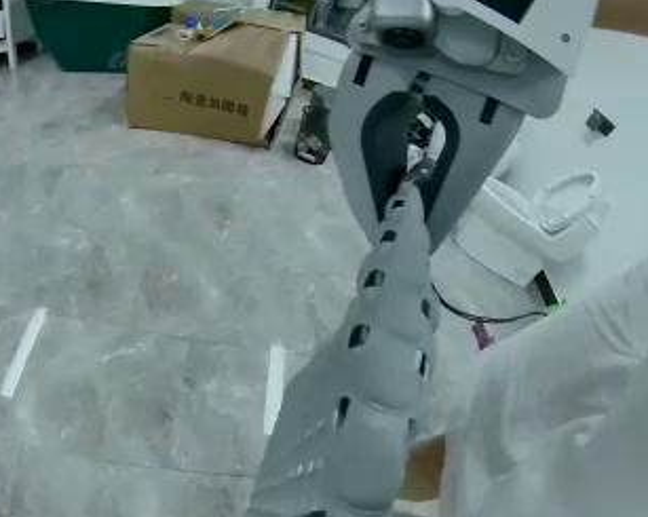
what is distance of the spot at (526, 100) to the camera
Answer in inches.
5.4 inches.
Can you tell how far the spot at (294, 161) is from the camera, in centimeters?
188.8 centimeters.
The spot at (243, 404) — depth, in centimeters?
85.7 centimeters.
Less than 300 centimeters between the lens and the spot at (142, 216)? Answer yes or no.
Yes.
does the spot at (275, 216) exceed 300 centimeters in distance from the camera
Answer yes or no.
No.
